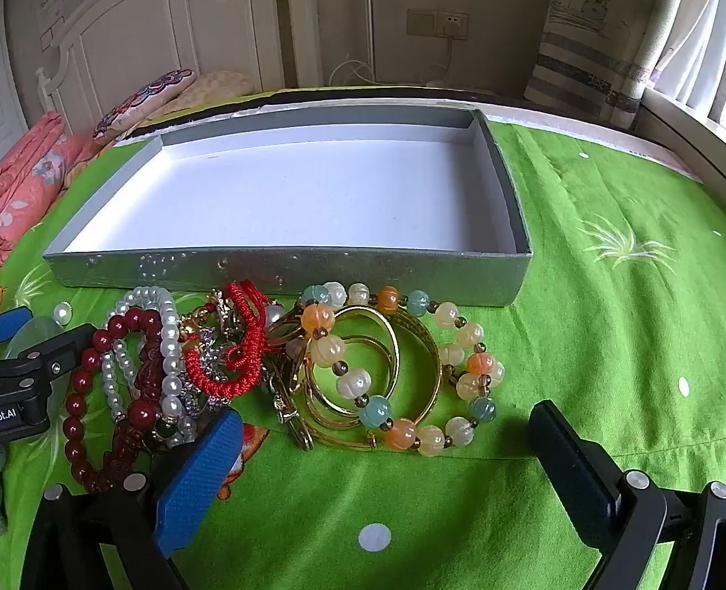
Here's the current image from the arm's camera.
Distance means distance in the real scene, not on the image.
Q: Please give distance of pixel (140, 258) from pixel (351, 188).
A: Close to 5.1 in.
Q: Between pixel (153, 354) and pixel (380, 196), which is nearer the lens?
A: Pixel (153, 354) is nearer.
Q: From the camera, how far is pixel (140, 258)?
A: The camera is 5.6 in from pixel (140, 258).
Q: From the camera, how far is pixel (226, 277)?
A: The depth is 5.7 in.
